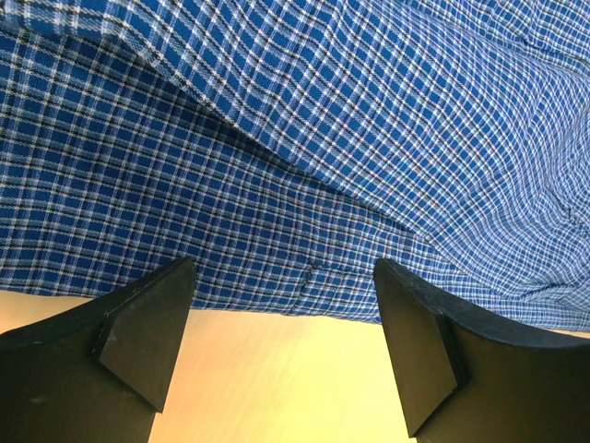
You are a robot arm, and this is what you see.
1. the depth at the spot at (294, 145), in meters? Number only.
0.133
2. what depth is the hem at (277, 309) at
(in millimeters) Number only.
167
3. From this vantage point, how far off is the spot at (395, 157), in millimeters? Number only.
153
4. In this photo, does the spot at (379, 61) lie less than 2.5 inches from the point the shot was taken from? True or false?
false
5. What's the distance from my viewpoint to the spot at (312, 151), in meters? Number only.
0.138
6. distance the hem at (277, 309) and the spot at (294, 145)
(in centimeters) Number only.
7.7
